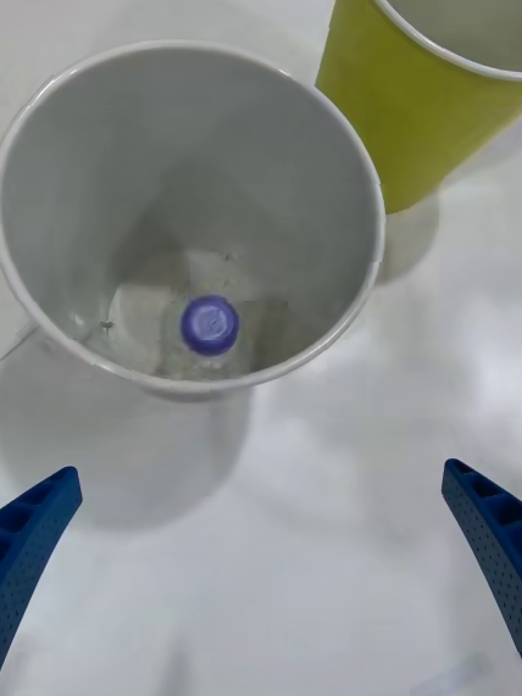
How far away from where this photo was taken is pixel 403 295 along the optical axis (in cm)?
51.3

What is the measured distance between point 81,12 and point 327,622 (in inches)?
27.03

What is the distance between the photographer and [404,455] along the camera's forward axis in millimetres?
469

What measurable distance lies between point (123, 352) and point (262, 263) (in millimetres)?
154

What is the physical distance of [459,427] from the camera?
486 millimetres

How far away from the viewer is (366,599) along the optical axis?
0.431 metres

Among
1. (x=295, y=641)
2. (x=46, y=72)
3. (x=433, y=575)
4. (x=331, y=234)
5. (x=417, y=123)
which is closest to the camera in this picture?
(x=331, y=234)

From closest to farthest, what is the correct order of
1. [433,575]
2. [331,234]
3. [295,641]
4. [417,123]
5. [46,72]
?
[331,234]
[417,123]
[295,641]
[433,575]
[46,72]

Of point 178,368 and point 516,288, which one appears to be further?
point 516,288

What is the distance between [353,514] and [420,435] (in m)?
0.104

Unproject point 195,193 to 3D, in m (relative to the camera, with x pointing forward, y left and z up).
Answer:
(0.403, 0.055, 0.131)

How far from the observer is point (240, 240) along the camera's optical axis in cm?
45.1

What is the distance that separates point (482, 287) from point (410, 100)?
0.253 m

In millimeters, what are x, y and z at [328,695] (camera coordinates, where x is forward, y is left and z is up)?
(406, -58, -296)

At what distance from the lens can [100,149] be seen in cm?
31.4

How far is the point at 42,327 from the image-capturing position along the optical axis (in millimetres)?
220

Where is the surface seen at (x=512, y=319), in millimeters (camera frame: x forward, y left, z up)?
(527, -280, 31)

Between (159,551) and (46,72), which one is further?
(46,72)

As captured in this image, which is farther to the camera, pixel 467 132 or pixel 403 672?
pixel 403 672

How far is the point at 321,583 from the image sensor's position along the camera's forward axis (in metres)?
0.428

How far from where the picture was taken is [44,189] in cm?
28.3

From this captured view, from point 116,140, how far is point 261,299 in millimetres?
200

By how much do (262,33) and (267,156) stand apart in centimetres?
33.7
